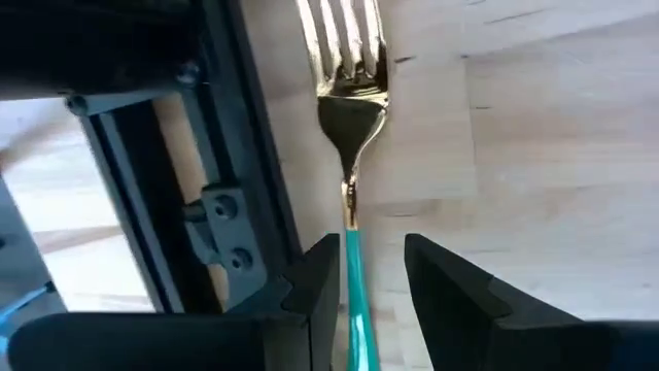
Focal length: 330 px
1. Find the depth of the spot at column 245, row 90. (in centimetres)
11.2
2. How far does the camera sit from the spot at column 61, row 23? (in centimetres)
6.7
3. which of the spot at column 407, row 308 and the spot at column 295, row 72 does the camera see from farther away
spot at column 407, row 308
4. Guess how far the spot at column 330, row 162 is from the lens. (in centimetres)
12.4
